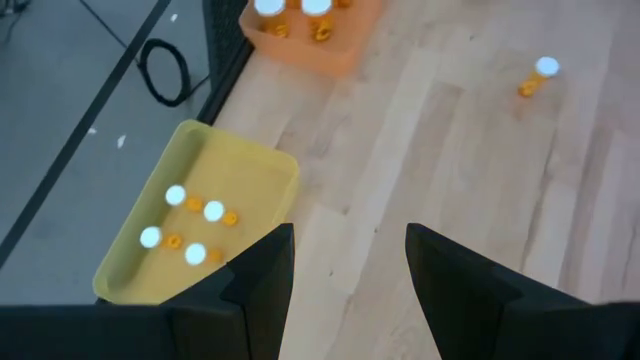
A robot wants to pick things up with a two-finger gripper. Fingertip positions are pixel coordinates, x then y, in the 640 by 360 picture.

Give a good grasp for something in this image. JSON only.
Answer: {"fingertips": [[202, 273], [210, 238]]}

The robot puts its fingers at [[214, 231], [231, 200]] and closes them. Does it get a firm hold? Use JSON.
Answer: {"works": true}

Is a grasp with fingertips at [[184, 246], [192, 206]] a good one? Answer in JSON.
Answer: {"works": false, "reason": "misses"}

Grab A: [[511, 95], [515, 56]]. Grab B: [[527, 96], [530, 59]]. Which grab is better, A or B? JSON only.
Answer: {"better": "B", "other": "misses"}

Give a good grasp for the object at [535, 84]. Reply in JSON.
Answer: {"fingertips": [[521, 69], [551, 89]]}

